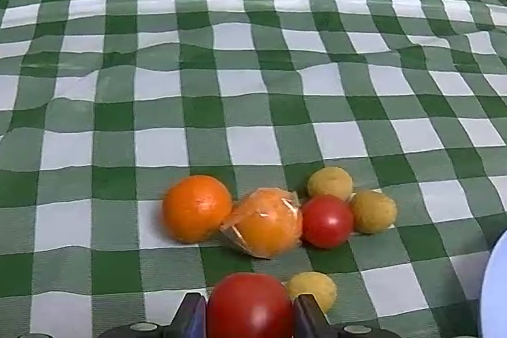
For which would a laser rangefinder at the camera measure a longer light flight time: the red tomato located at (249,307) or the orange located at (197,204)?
the orange

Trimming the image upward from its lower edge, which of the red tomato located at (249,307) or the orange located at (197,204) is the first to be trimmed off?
the red tomato

